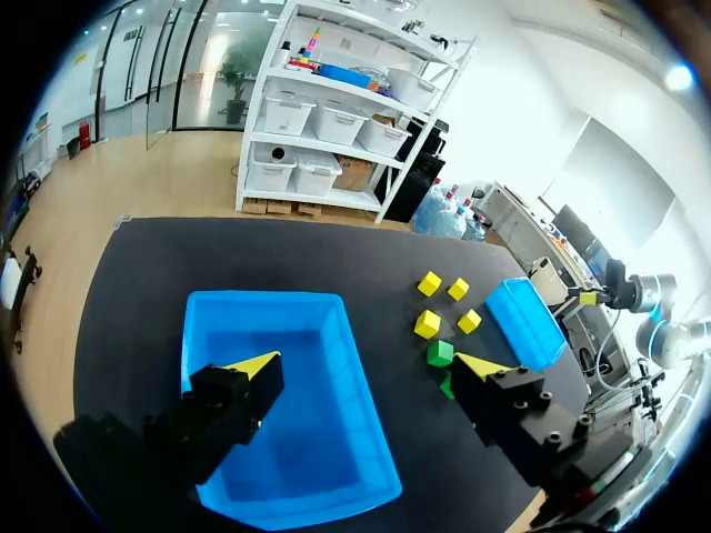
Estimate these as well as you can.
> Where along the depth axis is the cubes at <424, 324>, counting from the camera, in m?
about 0.345m
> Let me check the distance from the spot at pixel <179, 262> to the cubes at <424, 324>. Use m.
about 0.387m
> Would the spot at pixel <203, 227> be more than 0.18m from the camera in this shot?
yep
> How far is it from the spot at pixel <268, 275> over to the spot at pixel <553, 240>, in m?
about 2.824m
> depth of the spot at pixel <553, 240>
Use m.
about 1.991m
